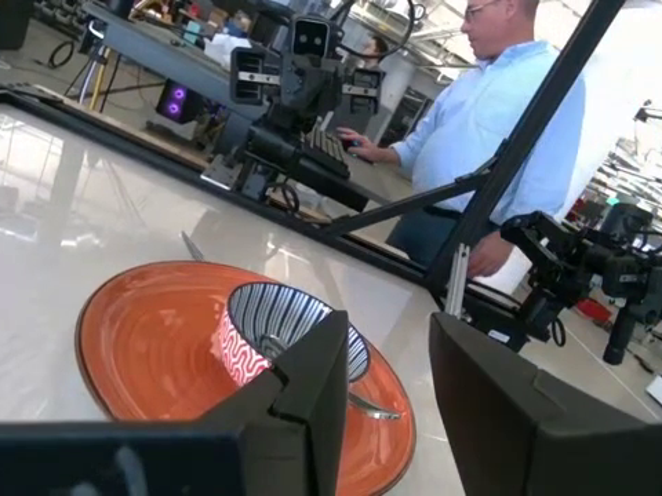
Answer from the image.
- What distance is the spot at (188, 77) from the camera at? No need to be exact. Spell it out.
- one hundred eight centimetres
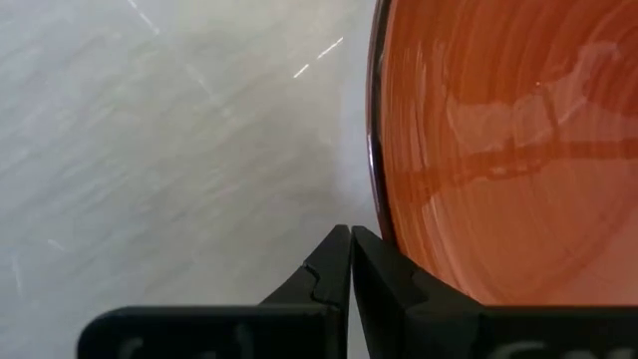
- What distance is the spot at (76, 83) from the camera at? No need to be exact. Spell it out.
- ten centimetres
